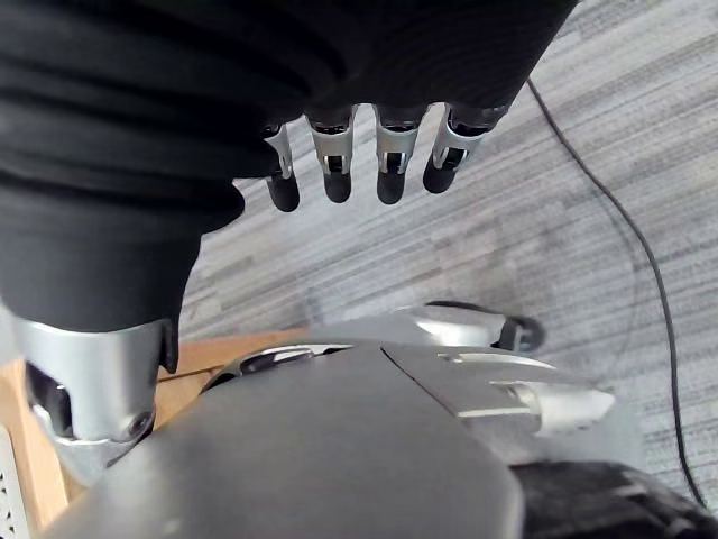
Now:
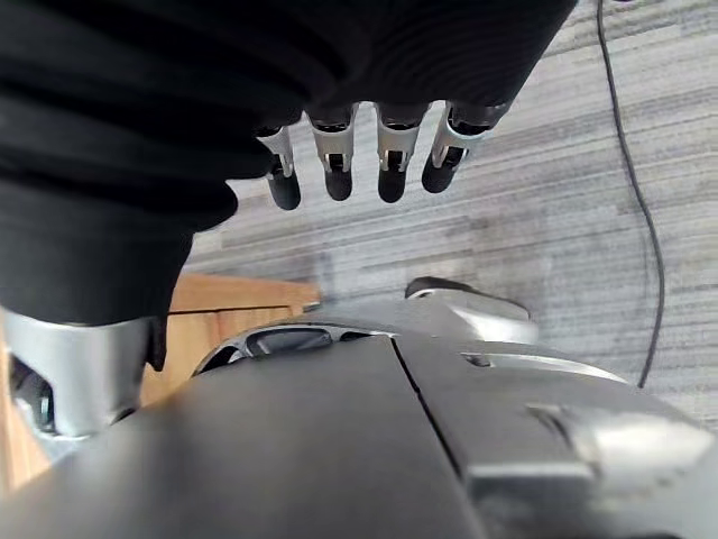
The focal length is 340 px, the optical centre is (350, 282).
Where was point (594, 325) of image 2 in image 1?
[570, 315]
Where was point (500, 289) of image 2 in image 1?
[475, 298]
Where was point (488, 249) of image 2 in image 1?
[455, 265]
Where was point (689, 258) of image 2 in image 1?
[643, 234]
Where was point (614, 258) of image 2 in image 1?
[572, 249]
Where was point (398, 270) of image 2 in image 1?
[379, 299]
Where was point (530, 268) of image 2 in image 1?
[497, 274]
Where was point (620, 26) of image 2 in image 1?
hidden
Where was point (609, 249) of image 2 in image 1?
[565, 242]
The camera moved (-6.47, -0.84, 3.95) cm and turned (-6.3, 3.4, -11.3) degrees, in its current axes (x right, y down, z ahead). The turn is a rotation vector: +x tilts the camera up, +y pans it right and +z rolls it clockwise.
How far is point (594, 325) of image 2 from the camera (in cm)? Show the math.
Match in image 1: (570, 315)
Lens distortion: small
With the camera's turn undone = (570, 315) rotated by (6.3, -3.4, 11.3) degrees = (534, 316)
Disparity in x = 534 - 594 = -60 px
Pixels from centre = 534 - 350 = 184 px
Depth = (focal length * move right - pixels from centre * move ahead) / disparity = (340 * (-6.47) - 184 * 3.95) / (-60) = (-2199.8 - 726.8) / (-60) = -2926.6 / (-60) = 48.8 cm
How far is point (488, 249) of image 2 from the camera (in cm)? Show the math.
Match in image 1: (455, 265)
Lens distortion: small
With the camera's turn undone = (455, 265) rotated by (6.3, -3.4, 11.3) degrees = (439, 247)
Disparity in x = 439 - 488 = -49 px
Pixels from centre = 439 - 350 = 89 px
Depth = (focal length * move right - pixels from centre * move ahead) / disparity = (340 * (-6.47) - 89 * 3.95) / (-49) = (-2199.8 - 351.55) / (-49) = -2551.35 / (-49) = 52.1 cm
